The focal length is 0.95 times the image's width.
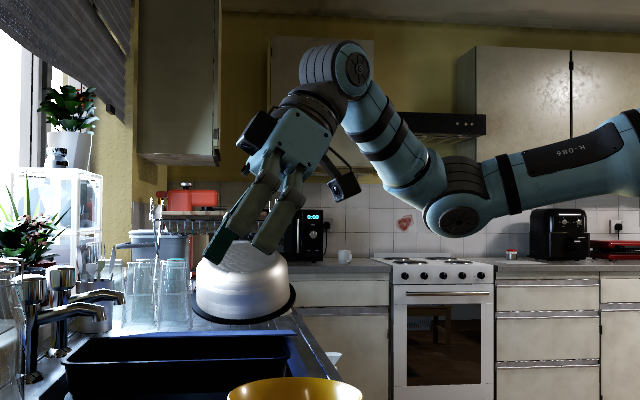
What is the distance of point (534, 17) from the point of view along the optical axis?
12.394 ft

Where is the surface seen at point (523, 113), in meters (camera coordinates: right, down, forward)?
(1.200, -0.510, 3.611)

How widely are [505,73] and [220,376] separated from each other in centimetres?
312.6

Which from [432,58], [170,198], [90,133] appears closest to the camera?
[90,133]

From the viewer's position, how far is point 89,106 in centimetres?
162.6

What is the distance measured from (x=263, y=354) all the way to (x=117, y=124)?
152.9 cm

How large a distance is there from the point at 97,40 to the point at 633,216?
3.547 meters

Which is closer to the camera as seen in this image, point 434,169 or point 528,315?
point 434,169

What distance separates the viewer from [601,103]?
3.684 metres

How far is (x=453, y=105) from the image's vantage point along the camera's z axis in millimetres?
3885

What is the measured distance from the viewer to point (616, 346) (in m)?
3.356

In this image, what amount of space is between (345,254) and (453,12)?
163.6cm

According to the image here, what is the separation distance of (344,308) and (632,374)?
165.4 cm

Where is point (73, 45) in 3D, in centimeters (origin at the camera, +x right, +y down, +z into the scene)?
(-64.1, -40.2, 159.2)

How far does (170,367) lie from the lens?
901 millimetres

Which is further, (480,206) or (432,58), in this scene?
(432,58)

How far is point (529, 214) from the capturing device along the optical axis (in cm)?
393.3

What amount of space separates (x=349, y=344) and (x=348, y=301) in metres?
0.220

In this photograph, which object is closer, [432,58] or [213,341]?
[213,341]

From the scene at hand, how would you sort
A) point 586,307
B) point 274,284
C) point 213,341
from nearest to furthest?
point 213,341
point 274,284
point 586,307

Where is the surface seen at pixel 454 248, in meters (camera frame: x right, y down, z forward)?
(0.847, 0.306, 3.856)

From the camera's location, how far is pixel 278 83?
3408mm

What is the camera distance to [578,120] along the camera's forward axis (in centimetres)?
365.9
